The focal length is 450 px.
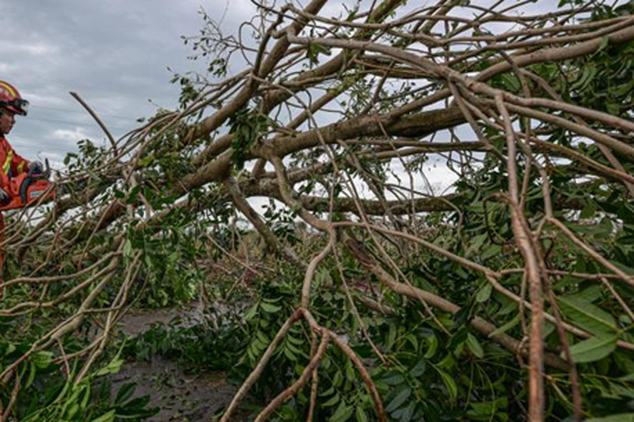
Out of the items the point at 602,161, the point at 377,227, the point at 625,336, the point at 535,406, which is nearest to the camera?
the point at 535,406

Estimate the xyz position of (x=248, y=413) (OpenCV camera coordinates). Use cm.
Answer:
(-36, 101, 220)

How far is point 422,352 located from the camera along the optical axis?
1.51m

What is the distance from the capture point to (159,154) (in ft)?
8.14

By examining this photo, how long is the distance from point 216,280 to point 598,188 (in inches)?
96.1

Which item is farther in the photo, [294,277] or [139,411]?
[294,277]

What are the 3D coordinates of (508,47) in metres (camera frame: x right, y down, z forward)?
(0.53, -0.47, 1.45)

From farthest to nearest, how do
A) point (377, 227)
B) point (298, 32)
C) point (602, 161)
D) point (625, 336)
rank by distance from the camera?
point (298, 32)
point (602, 161)
point (377, 227)
point (625, 336)

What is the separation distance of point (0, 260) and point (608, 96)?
362 centimetres

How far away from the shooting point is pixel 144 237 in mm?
1730

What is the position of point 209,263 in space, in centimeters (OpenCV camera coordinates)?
(-73, 35, 286)

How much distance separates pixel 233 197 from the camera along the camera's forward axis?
9.53ft

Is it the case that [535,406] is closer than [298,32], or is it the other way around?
[535,406]

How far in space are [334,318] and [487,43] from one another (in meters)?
1.12

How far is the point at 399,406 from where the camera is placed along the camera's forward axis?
134cm

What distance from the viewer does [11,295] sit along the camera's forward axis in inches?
92.9

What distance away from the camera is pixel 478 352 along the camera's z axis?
1266mm

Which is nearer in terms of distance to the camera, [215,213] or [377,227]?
[377,227]

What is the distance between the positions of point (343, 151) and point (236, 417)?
143 centimetres

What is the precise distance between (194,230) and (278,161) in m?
0.61

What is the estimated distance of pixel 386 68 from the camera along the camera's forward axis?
1.83m

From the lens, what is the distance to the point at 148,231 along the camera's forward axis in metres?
1.79

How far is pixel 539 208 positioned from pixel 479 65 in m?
0.78
